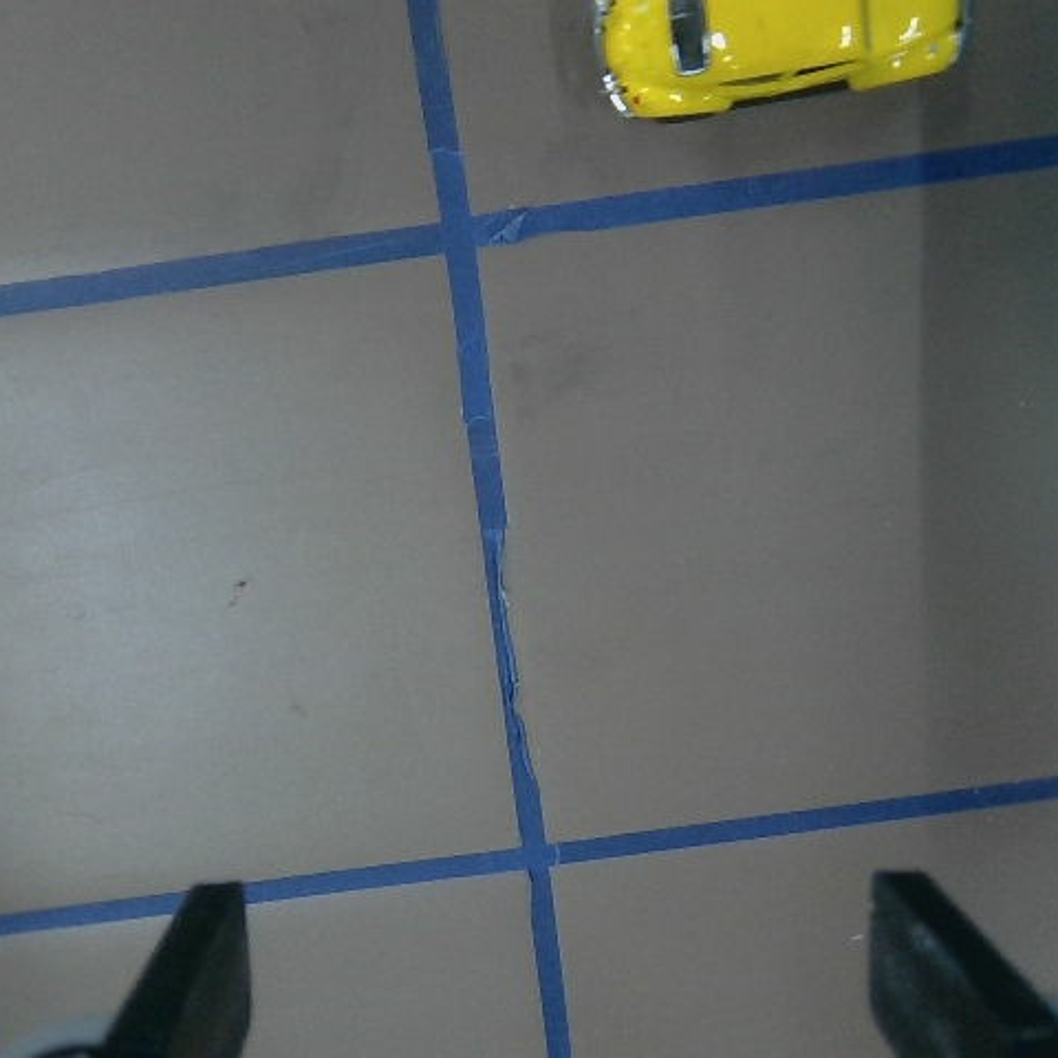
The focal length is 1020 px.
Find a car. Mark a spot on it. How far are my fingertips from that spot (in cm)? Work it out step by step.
Where the fingertips would meet: at (552, 900), depth ~ 16.0 cm
Car: at (679, 60), depth ~ 29.3 cm
Ahead = object depth - fingertip depth = 29.3 - 16.0 = 13.3 cm
Right of the fingertips ~ 4.7 cm
Down from the fingertips ~ -19.3 cm
Distance = sqrt(ahead**2 + right**2 + down**2) = sqrt(13.3**2 + 4.7**2 + (-19.3)**2) = 23.9 cm
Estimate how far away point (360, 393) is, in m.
0.350
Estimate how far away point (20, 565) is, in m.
0.365
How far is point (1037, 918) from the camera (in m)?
0.427
